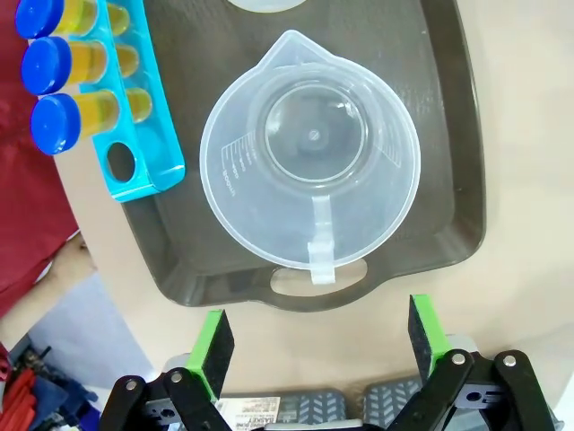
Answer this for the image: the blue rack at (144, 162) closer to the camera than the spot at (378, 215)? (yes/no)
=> No
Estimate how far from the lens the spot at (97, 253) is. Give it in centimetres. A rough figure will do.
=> 31 cm
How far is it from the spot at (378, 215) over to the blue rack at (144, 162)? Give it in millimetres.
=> 151 mm
